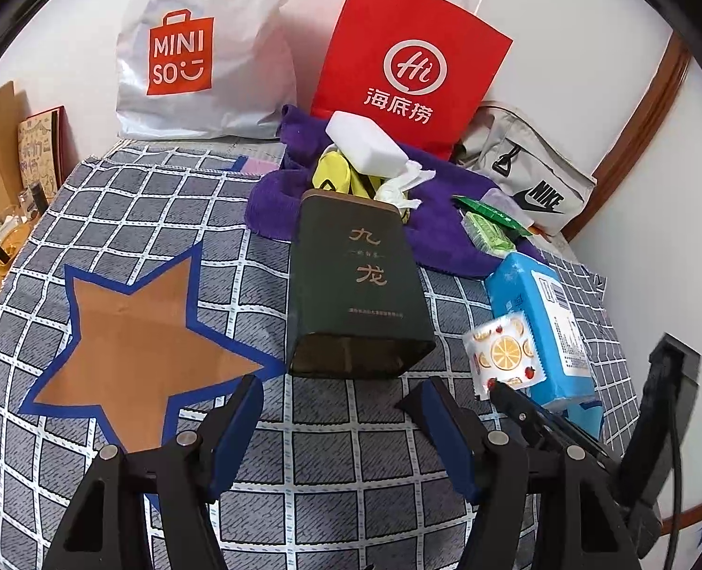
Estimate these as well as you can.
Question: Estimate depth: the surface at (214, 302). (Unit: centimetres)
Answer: 18.8

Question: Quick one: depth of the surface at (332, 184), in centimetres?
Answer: 24.7

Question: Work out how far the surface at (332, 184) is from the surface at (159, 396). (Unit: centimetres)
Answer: 21.4

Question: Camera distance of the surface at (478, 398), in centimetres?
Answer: 21.1

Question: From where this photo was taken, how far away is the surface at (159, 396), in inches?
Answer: 5.4

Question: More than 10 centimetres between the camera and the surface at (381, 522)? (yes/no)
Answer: yes

